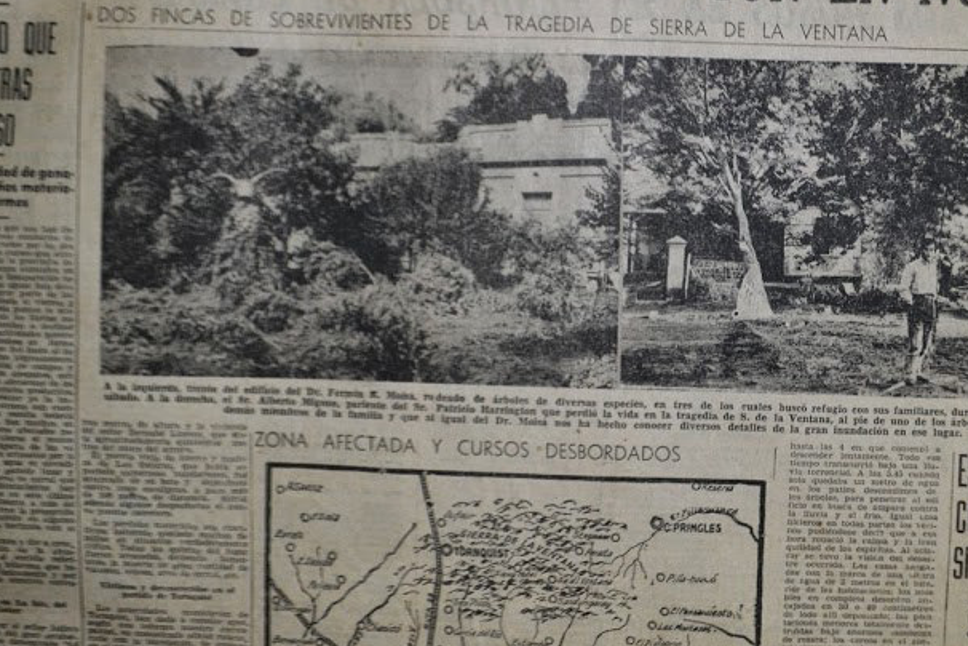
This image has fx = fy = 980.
how long the left photograph at 360,215 is? No need to be exact. roughly 155 mm
